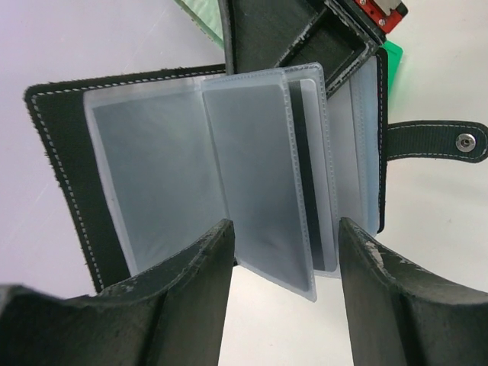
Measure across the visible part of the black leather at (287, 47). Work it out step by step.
True span ≈ 6.1 cm
Edge pixels: (225, 47), (377, 47)
Span in the image = 377 - 225 = 152 px
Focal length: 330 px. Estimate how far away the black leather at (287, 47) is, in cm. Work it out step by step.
Distance = focal length * true span / span in the image = 330 * 6.1 / 152 = 13.2 cm
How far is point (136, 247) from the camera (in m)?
0.134
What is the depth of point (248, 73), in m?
0.130
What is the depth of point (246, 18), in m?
0.134
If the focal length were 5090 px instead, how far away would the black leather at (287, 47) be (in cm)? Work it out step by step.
Distance = focal length * true span / span in the image = 5090 * 6.1 / 152 = 204.3 cm
